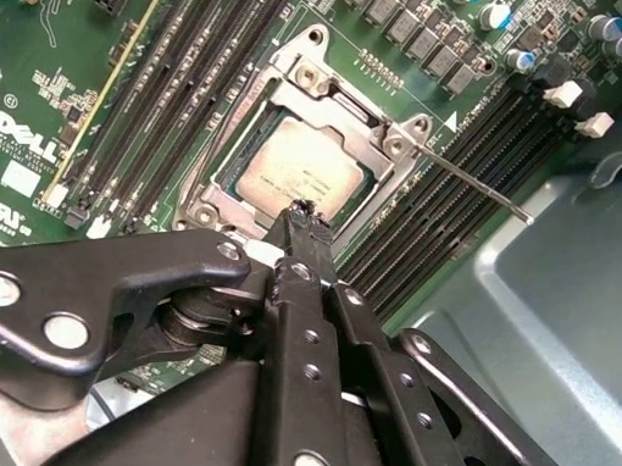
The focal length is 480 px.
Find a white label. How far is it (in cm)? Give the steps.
Location: (18, 177)
Opposite edges: (5, 171), (35, 186)
Size in pixels = √((35 − 5)² + (186 − 171)²) = 34 px
True size ≈ 1.3 cm
Depth = focal length × true size / size in pixels = 480 × 1.3 / 34 = 18.4 cm
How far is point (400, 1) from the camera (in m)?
0.174
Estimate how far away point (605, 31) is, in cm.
17.5
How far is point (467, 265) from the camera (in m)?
0.227
